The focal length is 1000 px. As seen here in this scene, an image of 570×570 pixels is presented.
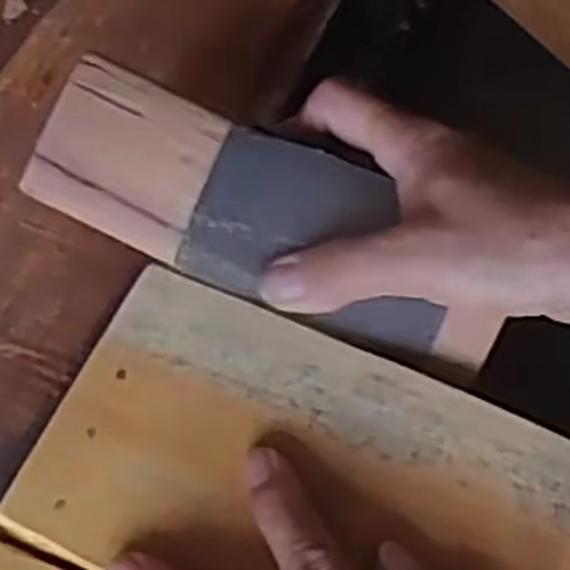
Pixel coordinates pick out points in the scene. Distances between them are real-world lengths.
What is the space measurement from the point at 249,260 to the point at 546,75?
0.185 m

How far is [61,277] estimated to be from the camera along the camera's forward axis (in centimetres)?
44.5

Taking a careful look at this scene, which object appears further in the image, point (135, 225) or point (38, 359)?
point (38, 359)

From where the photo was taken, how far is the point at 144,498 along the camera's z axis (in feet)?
1.132

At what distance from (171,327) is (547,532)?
0.476 feet

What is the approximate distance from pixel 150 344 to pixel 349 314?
0.070 m

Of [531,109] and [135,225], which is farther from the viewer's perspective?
[531,109]

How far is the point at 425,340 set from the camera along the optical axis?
1.165 ft

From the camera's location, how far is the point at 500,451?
1.102ft

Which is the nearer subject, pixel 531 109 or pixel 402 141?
pixel 402 141

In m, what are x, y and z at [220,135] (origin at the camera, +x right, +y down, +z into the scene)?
(-0.023, -0.054, 0.360)

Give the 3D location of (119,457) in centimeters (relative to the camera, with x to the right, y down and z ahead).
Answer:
(-5.4, 5.7, 35.1)

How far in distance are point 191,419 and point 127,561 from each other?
0.048m

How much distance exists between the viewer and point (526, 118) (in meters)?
0.456

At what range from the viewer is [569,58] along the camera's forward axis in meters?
0.450

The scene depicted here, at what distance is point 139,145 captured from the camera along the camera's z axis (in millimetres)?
367

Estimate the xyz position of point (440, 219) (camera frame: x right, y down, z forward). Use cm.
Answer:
(5.2, -2.2, 32.9)

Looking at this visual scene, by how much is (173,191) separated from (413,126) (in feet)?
0.295

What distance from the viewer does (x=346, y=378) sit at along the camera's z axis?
350 mm

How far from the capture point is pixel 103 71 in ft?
1.198

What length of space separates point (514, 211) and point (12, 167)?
24.7 cm
